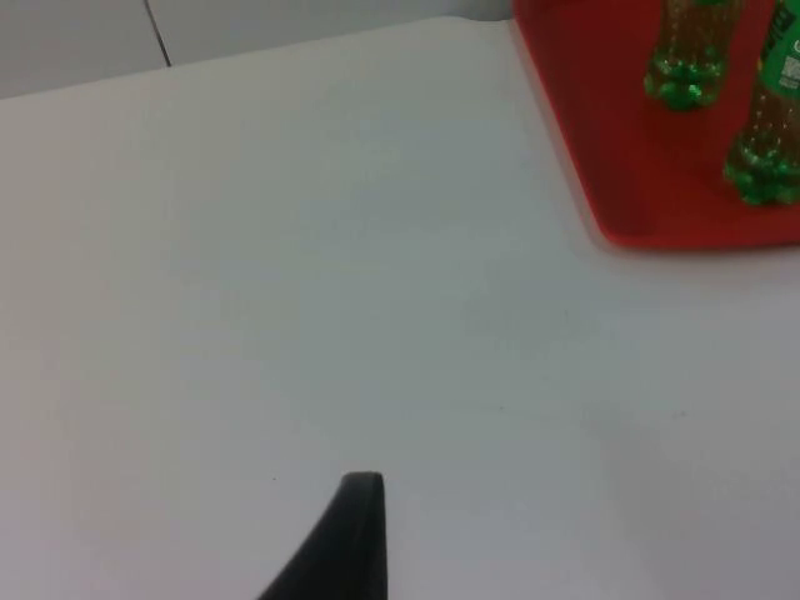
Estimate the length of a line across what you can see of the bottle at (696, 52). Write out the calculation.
Real size ≈ 5.3 cm
Endpoints: (657, 43), (726, 59)
Size in pixels = √((726 - 657)² + (59 - 43)²) = 71 px
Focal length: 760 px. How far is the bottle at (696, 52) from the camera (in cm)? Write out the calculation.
Depth = focal length × real size / size in pixels = 760 × 5.3 / 71 = 56.7 cm
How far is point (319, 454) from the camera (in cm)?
44.2
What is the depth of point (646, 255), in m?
0.523
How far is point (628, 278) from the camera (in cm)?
51.1
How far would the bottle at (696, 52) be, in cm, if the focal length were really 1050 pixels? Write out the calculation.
Depth = focal length × real size / size in pixels = 1050 × 5.3 / 71 = 78.4 cm
